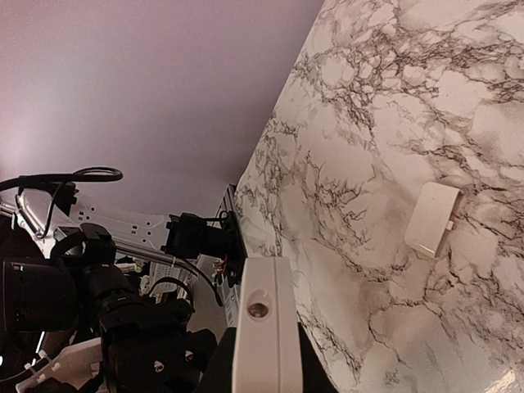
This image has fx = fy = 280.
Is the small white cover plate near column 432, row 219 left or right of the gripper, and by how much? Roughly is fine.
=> 5 in to the right
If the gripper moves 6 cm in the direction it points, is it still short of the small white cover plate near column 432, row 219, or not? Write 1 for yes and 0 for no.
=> 1
